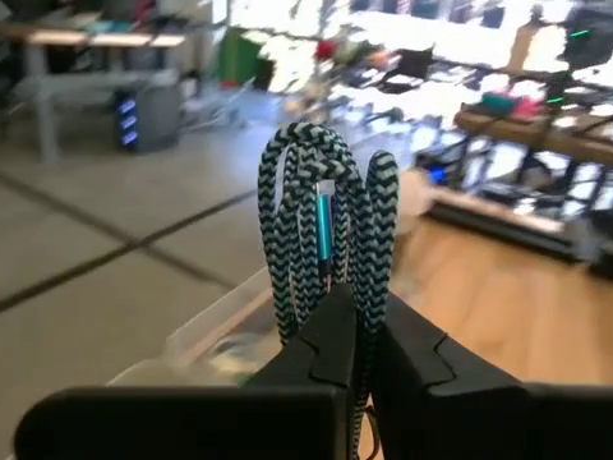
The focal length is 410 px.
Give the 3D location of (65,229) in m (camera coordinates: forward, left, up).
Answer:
(2.263, 1.294, 0.003)

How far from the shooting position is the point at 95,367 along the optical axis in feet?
4.739

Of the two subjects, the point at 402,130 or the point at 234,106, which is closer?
the point at 402,130

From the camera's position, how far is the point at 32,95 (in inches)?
117.32

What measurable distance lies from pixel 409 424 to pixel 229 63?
532.7 cm

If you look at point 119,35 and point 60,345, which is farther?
point 119,35

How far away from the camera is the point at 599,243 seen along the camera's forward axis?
2.060ft

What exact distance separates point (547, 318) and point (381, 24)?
418.4 cm

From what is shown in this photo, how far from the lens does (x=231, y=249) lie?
7.448 ft

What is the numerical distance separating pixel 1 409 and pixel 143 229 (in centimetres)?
122.5

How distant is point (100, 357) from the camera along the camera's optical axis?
4.884 ft

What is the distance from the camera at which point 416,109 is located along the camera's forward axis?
13.236 ft

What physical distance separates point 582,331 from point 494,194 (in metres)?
2.280

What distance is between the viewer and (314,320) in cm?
8.2

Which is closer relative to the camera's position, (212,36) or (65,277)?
(65,277)

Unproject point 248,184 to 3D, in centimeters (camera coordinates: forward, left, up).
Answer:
(314.4, 43.5, 34.1)

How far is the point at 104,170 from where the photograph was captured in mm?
3047
